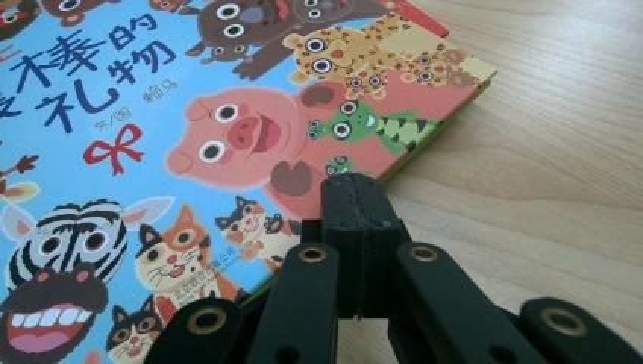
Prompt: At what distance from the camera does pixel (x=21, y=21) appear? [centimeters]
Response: 17.6

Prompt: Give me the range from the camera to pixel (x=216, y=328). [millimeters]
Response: 51

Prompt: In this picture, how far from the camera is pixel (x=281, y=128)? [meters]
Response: 0.126

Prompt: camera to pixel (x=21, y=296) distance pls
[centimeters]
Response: 10.3

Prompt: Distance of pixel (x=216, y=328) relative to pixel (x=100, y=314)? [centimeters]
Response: 7.1

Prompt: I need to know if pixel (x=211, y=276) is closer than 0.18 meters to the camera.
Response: yes

